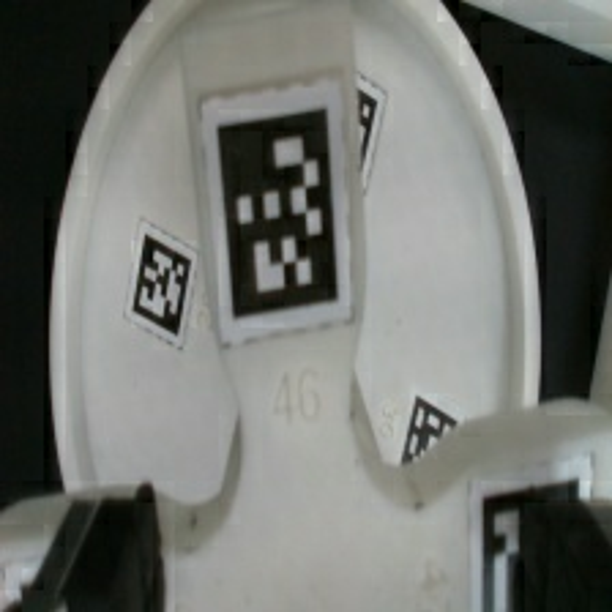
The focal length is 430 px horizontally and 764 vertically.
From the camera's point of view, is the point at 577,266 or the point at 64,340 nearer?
the point at 64,340

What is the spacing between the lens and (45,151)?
18.2cm

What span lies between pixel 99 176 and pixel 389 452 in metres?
0.138

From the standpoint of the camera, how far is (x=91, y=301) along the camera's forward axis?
0.578 feet

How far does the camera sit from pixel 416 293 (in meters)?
0.189

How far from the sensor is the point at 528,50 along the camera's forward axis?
18.5 cm

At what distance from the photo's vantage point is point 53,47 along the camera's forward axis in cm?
17.8

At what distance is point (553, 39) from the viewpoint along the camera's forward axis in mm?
184

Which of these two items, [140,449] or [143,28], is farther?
[140,449]

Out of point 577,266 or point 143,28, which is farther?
point 577,266

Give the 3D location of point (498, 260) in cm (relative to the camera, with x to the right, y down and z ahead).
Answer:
(8.2, -1.0, 18.8)

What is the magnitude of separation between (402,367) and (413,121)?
0.060 m

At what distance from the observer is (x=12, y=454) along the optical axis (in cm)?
19.2

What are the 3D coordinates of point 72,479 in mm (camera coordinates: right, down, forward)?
(-98, 41, 179)

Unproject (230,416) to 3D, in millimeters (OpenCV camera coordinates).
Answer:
(-35, 29, 191)

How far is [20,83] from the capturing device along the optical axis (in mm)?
179

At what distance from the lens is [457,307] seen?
19.1cm

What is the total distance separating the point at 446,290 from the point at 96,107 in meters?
0.149

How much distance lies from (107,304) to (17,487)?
0.068 m

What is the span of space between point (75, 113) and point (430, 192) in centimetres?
15.0
